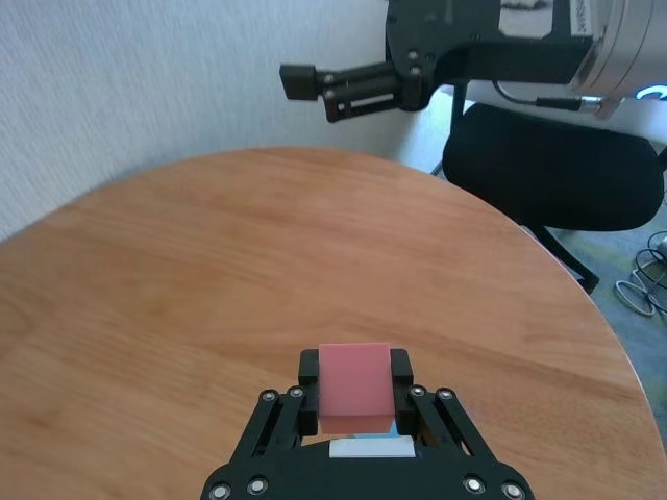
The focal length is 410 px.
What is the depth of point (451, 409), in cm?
13.5
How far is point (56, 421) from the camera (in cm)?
29.2
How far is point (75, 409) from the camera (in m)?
0.297
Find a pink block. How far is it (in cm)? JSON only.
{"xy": [355, 370], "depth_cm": 16.4}
